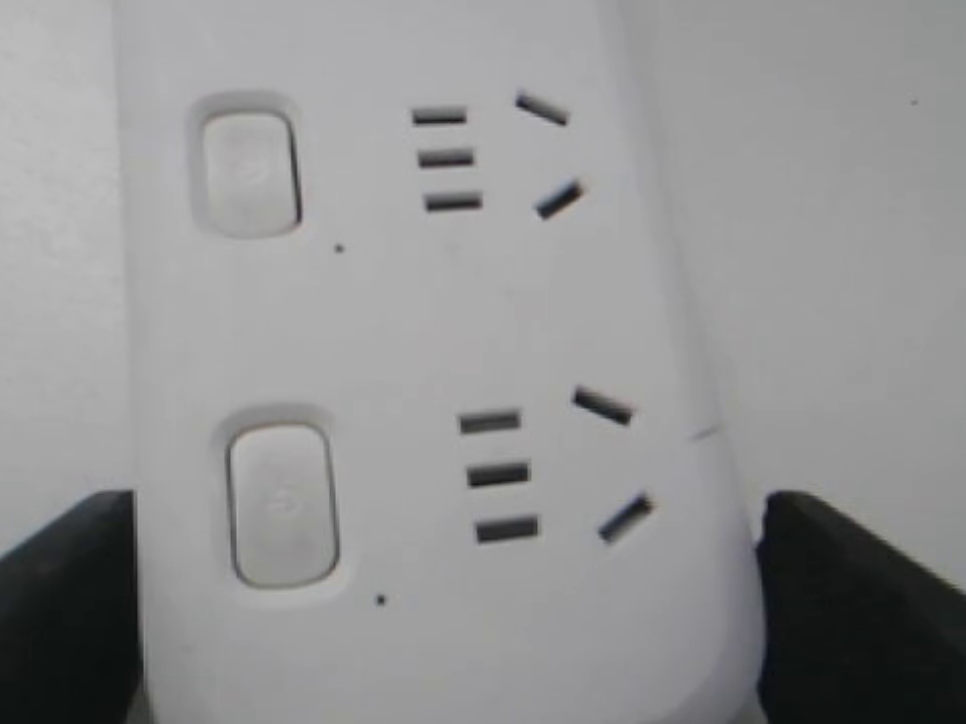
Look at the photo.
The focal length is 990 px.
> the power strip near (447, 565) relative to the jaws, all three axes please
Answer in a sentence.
It's 0.2 cm to the left, 1.1 cm up and 0.8 cm back.
